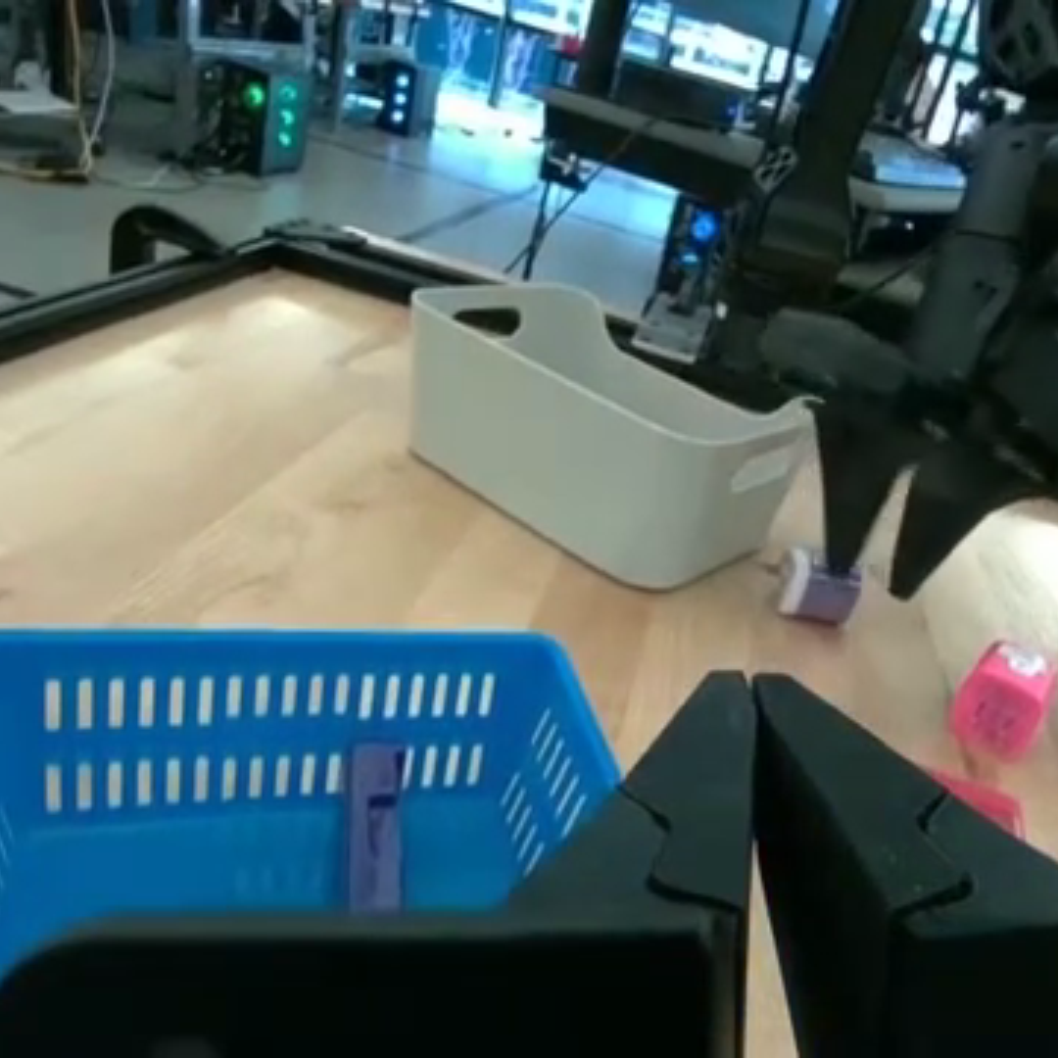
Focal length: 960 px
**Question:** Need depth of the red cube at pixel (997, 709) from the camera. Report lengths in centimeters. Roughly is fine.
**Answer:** 40 centimeters

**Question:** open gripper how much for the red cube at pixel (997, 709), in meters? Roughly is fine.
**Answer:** 0.03 meters

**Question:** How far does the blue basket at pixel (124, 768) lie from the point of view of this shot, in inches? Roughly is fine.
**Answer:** 10 inches

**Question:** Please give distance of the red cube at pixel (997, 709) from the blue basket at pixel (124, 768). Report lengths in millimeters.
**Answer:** 320 millimeters

